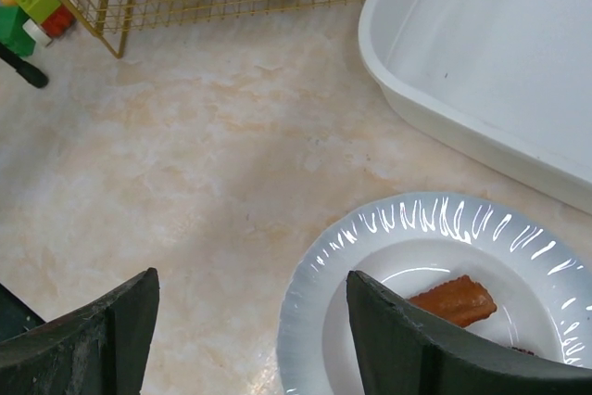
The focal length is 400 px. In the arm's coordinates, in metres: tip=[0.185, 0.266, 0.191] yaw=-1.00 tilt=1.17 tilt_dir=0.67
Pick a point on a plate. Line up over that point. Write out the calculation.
Plate: at (421, 237)
Spot straight below the gripper: (300, 310)
Error right in the picture ~ 0.087 m
Error up in the picture ~ 0.048 m
Picture right, in the arm's axes = (cos(yaw), sin(yaw)) = (cos(-1.00), sin(-1.00)) = (0.540, -0.841)
Picture up, in the arm's axes = (-sin(yaw), cos(yaw)) = (0.841, 0.540)
Move = error right * picture right + error up * picture up = 0.087 * (0.540, -0.841) + 0.048 * (0.841, 0.540) = (0.087, -0.047) m
Goal = tip + move = (0.185, 0.266) + (0.087, -0.047) = (0.272, 0.219) m
Length of the move = sqrt(0.087**2 + (-0.047)**2) = 0.099 m
Already lined up (within 0.02 m)? 0.099 >= 0.02, so no
